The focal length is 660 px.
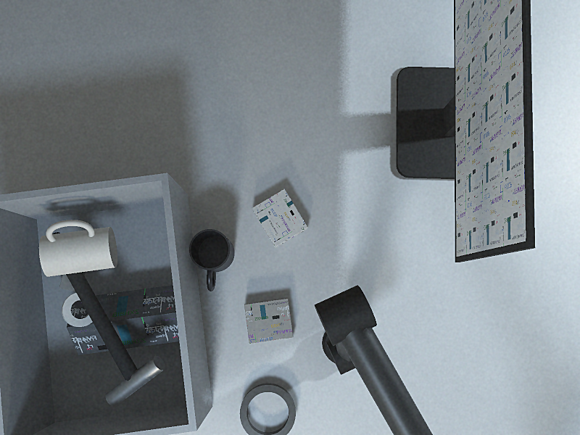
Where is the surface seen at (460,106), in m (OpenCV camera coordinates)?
(0.288, -0.189, 1.115)

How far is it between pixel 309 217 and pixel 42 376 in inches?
22.14

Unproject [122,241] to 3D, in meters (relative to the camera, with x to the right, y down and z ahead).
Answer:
(-0.316, 0.046, 1.247)

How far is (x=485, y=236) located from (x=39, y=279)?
0.800m

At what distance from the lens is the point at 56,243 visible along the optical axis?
107.1 cm

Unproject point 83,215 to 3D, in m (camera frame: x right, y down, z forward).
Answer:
(-0.394, -0.003, 1.252)

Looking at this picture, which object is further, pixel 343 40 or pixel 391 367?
pixel 343 40

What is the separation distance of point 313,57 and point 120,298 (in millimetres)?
589

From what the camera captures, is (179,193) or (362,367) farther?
(179,193)

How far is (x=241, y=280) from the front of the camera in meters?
1.243

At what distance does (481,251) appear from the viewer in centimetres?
97.5

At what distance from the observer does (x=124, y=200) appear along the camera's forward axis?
46.23 inches

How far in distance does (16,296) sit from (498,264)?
2.852 feet

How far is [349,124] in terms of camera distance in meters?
1.280

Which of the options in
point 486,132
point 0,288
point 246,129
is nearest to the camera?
point 486,132

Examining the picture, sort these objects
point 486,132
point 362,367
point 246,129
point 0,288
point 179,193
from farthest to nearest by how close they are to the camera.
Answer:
point 246,129 > point 179,193 > point 0,288 > point 486,132 > point 362,367

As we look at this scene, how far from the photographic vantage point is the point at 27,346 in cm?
112.9

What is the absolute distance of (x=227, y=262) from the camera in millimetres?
1167

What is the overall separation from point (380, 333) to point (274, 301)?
0.210 meters

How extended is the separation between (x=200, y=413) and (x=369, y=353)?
0.354 m

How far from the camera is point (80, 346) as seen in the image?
3.797 ft

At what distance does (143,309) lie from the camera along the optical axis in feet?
3.760
